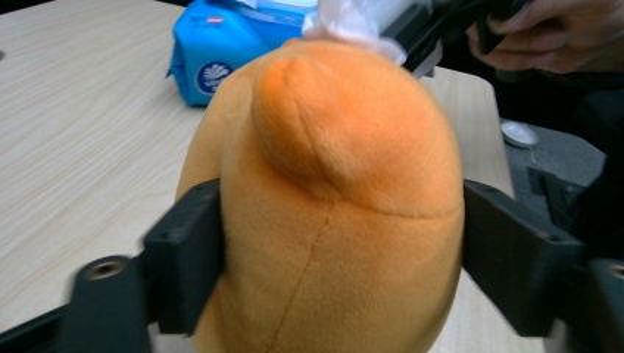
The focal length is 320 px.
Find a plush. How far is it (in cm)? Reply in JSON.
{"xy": [325, 143], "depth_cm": 6.2}
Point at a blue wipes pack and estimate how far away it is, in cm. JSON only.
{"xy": [225, 31], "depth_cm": 25.8}
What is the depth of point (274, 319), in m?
0.071
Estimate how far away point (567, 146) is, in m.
1.478
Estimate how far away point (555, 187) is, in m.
1.254
